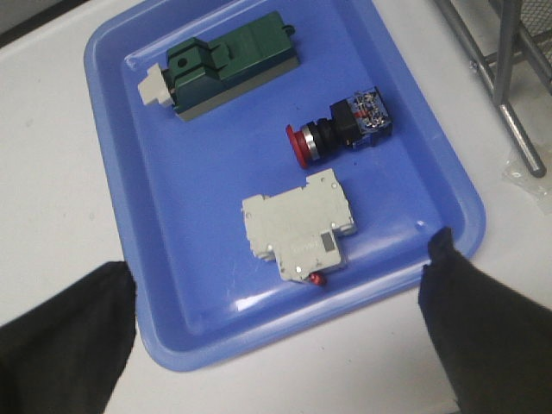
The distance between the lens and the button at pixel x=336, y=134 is 328 mm.
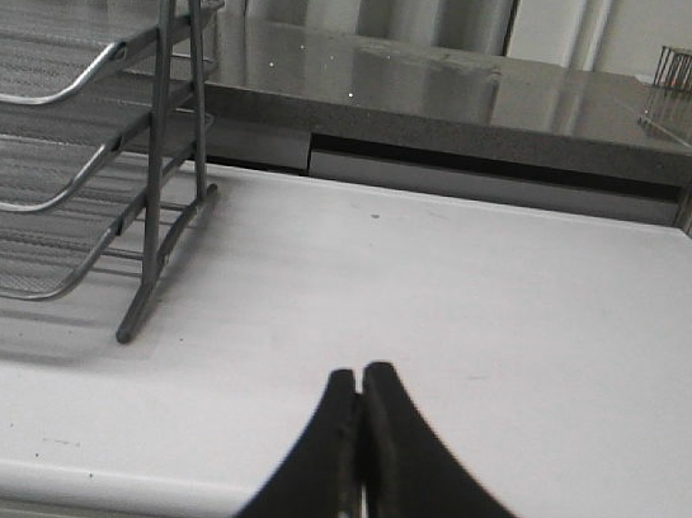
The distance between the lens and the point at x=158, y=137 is 441 mm.
